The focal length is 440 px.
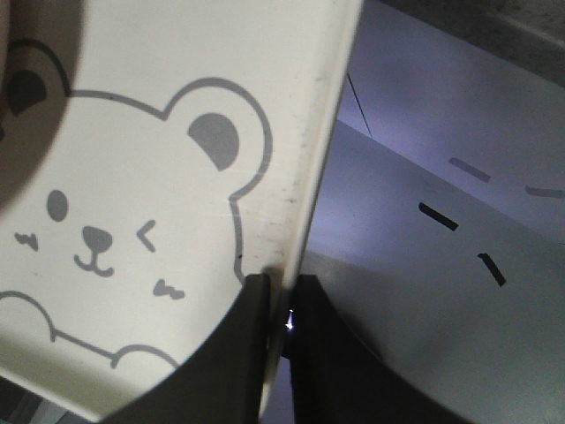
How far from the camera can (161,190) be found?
0.131 metres

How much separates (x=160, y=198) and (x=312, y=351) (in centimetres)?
7.2

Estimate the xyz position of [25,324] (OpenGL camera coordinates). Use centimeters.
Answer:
(-9.0, -4.4, -15.4)

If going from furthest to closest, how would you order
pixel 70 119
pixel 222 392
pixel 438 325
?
pixel 438 325 → pixel 70 119 → pixel 222 392

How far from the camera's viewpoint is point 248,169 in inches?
4.73

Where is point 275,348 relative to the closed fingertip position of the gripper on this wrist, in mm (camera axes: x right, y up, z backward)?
(-2, -7, 11)

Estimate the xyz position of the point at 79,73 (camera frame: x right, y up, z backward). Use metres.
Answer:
(-0.063, 0.039, -0.135)

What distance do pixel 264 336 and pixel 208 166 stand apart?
56 mm

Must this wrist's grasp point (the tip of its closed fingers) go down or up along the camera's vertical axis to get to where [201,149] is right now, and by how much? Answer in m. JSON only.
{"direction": "up", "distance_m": 0.044}

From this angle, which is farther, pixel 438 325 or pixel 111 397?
pixel 438 325

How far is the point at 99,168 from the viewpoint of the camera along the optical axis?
13.7cm

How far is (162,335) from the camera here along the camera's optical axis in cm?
13.6

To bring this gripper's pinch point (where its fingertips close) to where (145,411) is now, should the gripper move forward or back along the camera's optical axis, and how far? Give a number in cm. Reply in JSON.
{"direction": "back", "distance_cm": 6.1}

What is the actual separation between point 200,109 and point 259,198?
3.0 centimetres

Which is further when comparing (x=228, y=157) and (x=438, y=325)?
(x=438, y=325)

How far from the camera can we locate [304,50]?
0.112 meters

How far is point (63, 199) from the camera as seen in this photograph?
14.3 centimetres

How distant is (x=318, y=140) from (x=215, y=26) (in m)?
0.042

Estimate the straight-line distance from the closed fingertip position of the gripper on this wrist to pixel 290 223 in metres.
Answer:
0.024

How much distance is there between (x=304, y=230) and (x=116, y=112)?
6.8 cm

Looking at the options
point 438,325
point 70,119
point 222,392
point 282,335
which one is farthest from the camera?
point 438,325

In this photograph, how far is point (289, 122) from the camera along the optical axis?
0.379 feet

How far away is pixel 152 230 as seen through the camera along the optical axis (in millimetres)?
133

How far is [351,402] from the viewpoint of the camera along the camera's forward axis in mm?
63

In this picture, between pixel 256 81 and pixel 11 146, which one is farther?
pixel 11 146

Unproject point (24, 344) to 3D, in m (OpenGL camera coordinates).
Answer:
(-0.090, -0.051, -0.154)

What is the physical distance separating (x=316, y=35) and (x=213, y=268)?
7.0 centimetres
